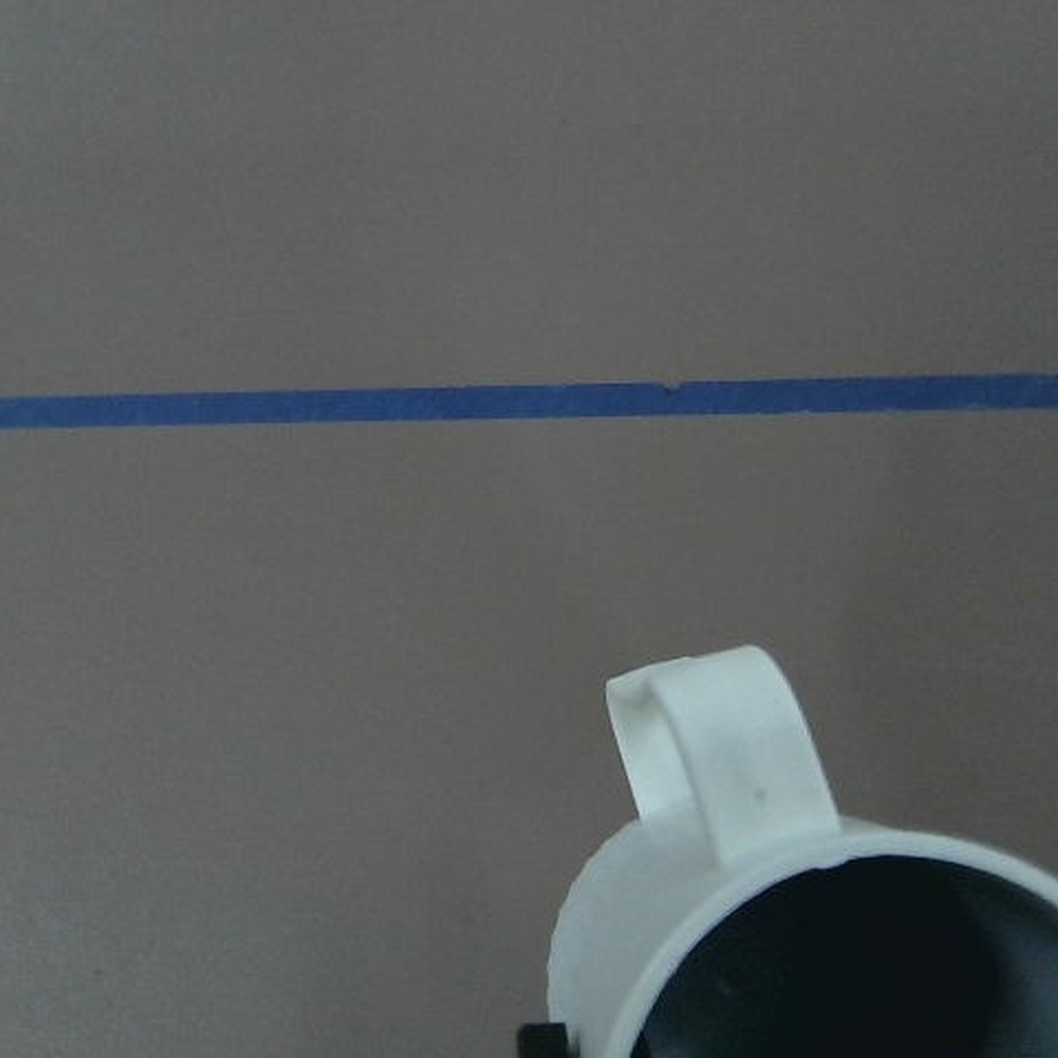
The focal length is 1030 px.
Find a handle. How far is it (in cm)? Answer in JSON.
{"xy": [713, 732], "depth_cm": 16.5}
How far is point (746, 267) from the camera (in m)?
0.29
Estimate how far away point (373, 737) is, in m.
0.32
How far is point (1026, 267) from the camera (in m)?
0.28
